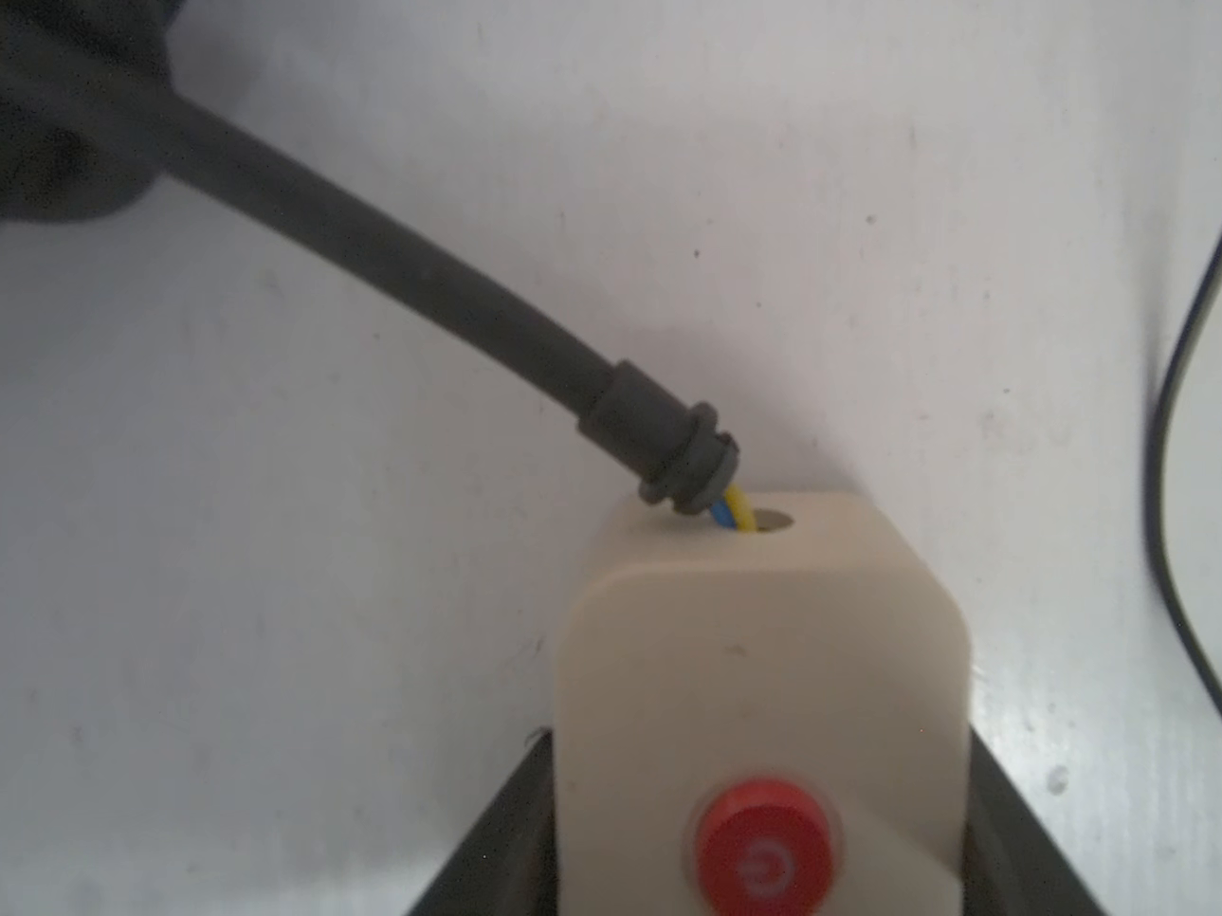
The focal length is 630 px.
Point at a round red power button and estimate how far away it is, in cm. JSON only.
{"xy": [761, 834], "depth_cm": 6.4}
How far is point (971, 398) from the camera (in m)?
0.101
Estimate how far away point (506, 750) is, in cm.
9.8
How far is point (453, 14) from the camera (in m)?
0.086
